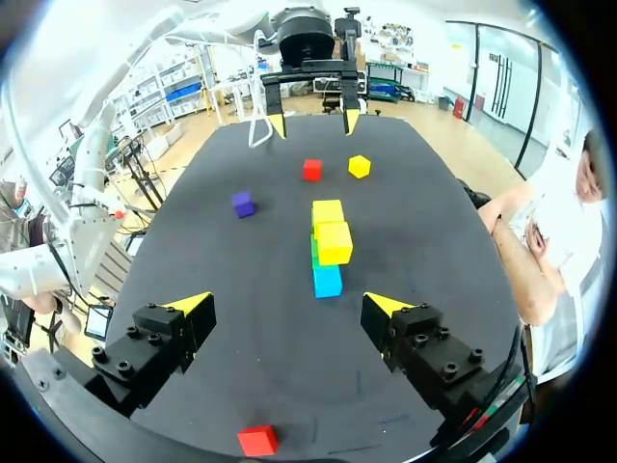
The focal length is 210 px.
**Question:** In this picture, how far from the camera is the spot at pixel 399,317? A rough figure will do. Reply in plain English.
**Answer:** The depth is 63 millimeters.

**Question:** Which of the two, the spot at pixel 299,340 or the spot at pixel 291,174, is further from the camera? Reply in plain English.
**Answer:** That's the spot at pixel 291,174.

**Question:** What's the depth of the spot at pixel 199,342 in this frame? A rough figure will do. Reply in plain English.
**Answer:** That's 78 millimeters.

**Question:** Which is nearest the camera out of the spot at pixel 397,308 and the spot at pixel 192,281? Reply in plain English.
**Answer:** The spot at pixel 397,308 is closest.

